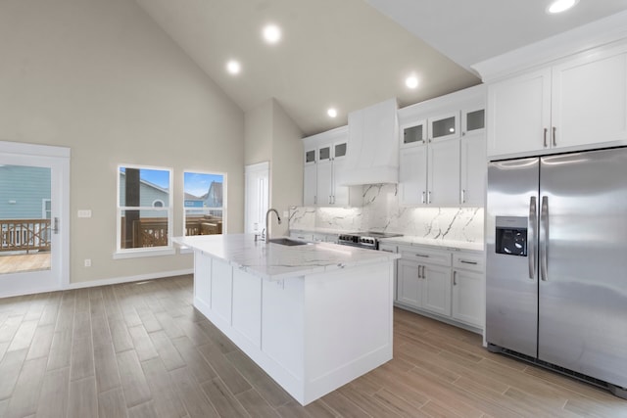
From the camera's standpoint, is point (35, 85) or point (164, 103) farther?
point (164, 103)

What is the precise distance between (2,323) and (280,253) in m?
3.38

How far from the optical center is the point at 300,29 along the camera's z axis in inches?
161

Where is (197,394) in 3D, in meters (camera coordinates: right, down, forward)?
(-0.83, 1.33, 2.14)

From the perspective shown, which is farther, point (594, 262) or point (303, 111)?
point (303, 111)

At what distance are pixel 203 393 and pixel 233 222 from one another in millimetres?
4453

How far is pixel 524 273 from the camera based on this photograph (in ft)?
8.54

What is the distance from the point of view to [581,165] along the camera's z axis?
2318mm

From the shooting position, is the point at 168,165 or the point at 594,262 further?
the point at 168,165

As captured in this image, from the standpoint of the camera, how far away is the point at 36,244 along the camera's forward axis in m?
4.47

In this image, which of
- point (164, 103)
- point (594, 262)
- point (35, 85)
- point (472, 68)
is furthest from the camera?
point (164, 103)

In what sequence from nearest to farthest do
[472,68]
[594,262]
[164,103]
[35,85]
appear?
[594,262]
[472,68]
[35,85]
[164,103]

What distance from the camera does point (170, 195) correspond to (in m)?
5.64

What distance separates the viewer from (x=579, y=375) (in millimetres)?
2389

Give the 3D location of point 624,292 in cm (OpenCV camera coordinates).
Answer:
(221, 59, 213)

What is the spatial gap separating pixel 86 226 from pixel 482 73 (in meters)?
5.79

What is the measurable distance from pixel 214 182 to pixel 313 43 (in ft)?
11.1

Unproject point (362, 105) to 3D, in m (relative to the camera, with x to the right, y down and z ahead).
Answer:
(0.79, -1.65, 4.77)

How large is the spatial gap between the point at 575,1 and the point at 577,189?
131 cm

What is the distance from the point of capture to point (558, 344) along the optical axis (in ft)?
7.96

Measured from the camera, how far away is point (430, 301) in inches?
142

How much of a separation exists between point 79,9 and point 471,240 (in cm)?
670

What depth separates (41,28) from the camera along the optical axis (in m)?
4.38
